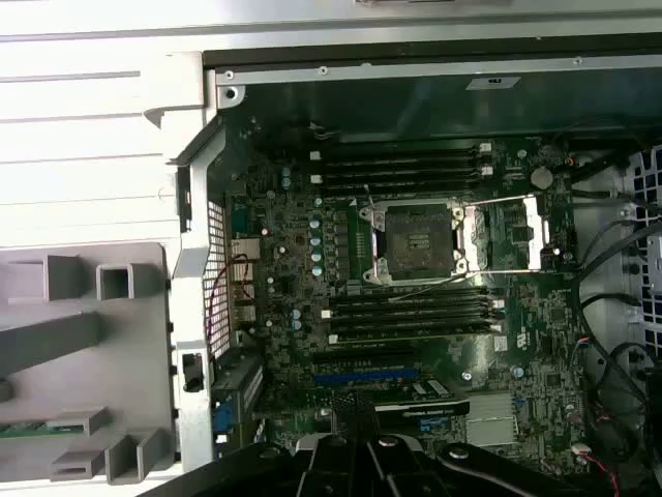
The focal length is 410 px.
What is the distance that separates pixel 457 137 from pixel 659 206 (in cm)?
18.1

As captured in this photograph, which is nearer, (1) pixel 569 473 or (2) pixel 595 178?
(1) pixel 569 473

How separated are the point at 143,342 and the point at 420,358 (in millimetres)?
251

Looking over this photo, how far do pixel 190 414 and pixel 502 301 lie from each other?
26.1cm

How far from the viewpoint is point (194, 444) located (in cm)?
20.9

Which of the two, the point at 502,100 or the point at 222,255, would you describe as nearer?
the point at 502,100

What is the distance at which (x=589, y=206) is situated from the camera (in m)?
0.382

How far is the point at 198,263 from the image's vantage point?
21.7 cm

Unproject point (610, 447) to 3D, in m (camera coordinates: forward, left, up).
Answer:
(0.355, -0.247, -0.171)

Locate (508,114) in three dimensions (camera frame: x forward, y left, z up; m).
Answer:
(0.313, -0.138, 0.106)

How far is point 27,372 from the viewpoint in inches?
14.49

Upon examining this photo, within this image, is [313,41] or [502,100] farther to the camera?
[313,41]

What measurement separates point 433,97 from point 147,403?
34.8 cm

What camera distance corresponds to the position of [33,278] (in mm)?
371

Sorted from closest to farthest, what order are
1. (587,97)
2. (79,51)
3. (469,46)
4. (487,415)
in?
(469,46) → (587,97) → (487,415) → (79,51)

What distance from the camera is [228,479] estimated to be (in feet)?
0.300

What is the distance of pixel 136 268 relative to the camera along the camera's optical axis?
0.341 meters

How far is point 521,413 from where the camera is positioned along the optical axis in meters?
0.362

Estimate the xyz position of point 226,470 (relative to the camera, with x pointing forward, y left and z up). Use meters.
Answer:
(0.094, 0.024, -0.050)

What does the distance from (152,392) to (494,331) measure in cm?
30.9

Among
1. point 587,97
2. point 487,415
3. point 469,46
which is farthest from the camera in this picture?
point 487,415

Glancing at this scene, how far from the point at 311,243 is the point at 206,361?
165mm

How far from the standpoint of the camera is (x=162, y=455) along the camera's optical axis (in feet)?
1.192
